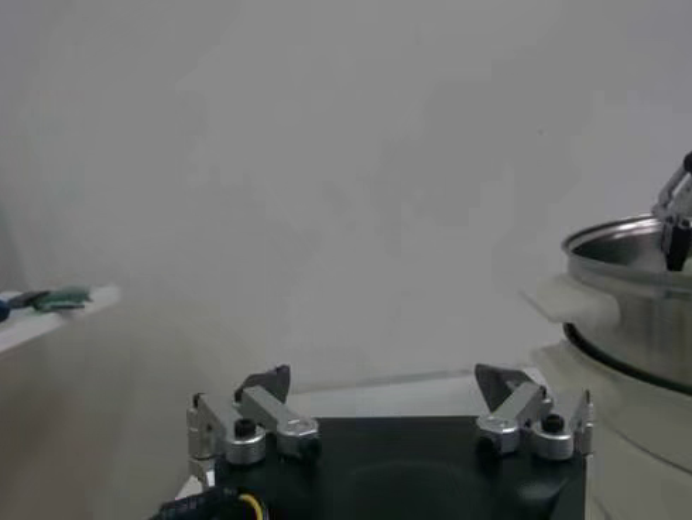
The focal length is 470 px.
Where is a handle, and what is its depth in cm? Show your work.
Position in the image: (568, 303)
Edges: (536, 287), (616, 325)
Size in the image = √((616 - 536)² + (325 - 287)²) = 89 px
Real size ≈ 6.5 cm
Distance = focal length · real size / size in the image = 470 · 6.5 / 89 = 34.3 cm
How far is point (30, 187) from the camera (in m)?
0.66
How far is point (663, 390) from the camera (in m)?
0.27
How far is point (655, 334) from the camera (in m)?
0.28
